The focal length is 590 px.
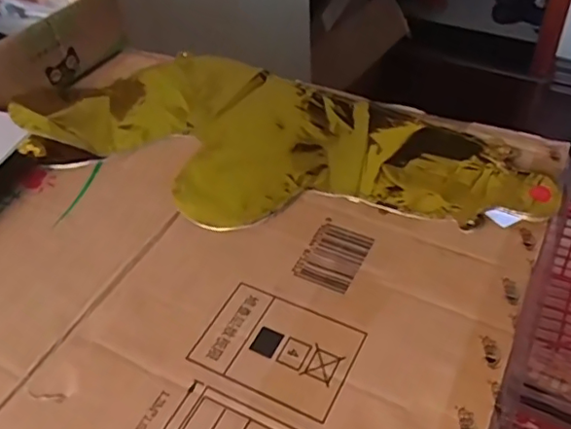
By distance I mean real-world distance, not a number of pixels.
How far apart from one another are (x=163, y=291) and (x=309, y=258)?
0.10 meters

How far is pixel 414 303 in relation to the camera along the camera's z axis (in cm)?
37.6

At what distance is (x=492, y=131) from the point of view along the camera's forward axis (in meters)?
0.50

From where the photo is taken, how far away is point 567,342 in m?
0.81

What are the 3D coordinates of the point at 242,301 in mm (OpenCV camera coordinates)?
(-28, 56, 380)

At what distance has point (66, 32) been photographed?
0.58 m

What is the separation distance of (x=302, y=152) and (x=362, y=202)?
0.230 ft

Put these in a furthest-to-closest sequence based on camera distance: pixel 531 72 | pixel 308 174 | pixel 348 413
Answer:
pixel 531 72 > pixel 308 174 > pixel 348 413

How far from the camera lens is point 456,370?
0.34m

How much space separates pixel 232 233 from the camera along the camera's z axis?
0.42 metres

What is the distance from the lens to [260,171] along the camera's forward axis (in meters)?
0.47

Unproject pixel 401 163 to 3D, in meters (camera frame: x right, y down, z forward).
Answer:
(0.091, -0.040, 0.461)

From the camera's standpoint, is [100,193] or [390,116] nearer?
[100,193]

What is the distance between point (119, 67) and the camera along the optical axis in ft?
2.08

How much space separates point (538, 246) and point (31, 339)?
340 mm

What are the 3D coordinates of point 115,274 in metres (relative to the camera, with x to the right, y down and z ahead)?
(-0.116, 0.041, 0.401)

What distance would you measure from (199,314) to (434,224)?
0.590 ft

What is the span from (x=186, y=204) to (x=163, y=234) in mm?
32

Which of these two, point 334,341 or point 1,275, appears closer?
point 334,341

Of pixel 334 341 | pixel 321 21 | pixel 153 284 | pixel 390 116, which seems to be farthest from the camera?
pixel 321 21

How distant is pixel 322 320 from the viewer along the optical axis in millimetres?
368

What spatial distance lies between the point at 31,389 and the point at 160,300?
0.09 metres

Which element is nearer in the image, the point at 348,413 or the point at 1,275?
the point at 348,413
